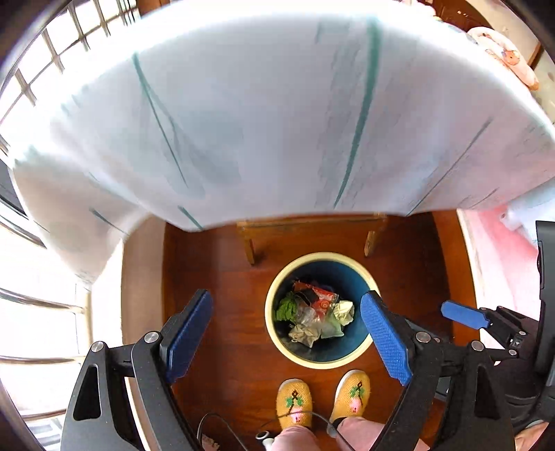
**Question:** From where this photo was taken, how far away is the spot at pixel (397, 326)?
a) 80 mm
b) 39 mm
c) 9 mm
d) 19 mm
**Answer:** a)

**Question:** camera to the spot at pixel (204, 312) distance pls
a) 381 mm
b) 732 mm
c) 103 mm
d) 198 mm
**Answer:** c)

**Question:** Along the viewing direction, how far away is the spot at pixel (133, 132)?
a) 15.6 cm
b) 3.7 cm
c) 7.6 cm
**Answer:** c)

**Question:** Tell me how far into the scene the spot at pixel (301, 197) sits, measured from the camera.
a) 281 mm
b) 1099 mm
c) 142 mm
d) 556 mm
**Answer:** c)

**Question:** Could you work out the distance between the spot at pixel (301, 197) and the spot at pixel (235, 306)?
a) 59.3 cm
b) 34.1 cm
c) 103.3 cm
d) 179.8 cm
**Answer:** a)

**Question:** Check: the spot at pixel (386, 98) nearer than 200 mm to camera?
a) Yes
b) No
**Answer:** a)

